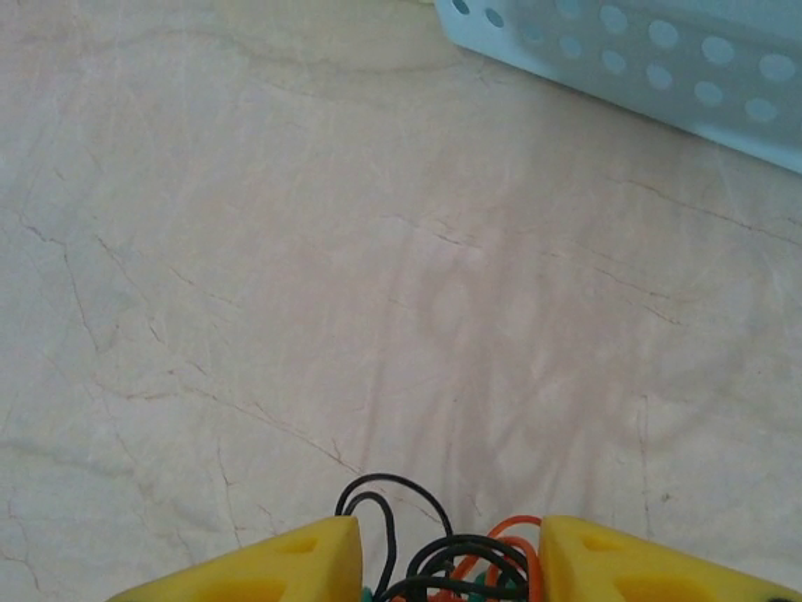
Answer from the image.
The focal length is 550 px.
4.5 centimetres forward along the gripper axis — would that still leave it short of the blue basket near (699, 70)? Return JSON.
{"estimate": true}
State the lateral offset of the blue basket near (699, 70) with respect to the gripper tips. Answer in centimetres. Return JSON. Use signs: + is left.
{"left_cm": -6.7}
